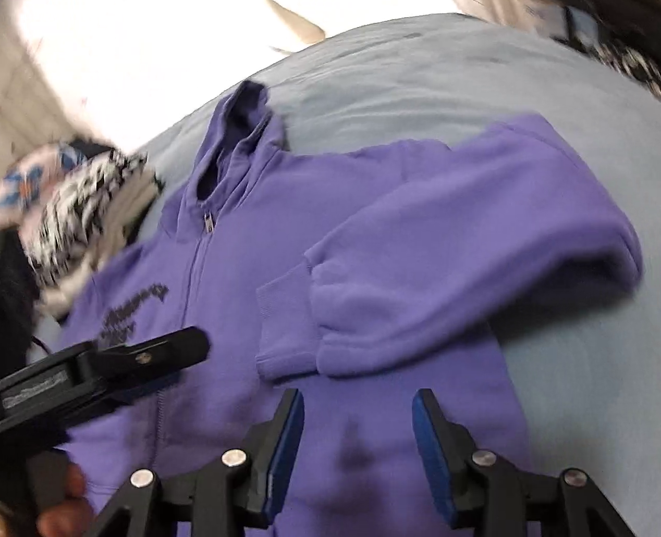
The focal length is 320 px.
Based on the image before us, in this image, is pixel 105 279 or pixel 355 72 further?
pixel 355 72

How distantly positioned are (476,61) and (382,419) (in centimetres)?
52.0

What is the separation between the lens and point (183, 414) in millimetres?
199

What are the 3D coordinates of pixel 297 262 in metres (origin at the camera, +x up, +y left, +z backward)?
(0.005, 0.025, -0.245)

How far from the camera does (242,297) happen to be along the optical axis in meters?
0.25

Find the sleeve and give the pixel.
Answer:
(461, 257)

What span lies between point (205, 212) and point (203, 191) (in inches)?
1.73

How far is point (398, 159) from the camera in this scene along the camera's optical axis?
0.892ft

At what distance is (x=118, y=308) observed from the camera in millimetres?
352

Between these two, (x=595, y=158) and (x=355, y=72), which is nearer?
(x=595, y=158)

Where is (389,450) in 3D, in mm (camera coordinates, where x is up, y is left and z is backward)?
(-84, -26, -129)

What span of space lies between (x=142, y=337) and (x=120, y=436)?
109mm

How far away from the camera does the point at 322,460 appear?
140 mm

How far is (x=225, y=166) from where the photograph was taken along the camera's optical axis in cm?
41.2

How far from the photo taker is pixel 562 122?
0.24 meters

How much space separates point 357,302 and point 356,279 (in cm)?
1.8

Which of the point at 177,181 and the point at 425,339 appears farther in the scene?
the point at 177,181

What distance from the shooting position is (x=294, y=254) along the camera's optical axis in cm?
25.1
